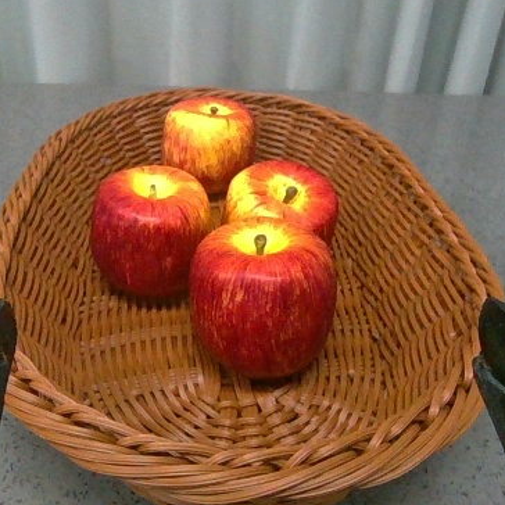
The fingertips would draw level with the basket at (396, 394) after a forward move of 9 cm.
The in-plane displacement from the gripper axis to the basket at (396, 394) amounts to 8 cm right and 13 cm down.
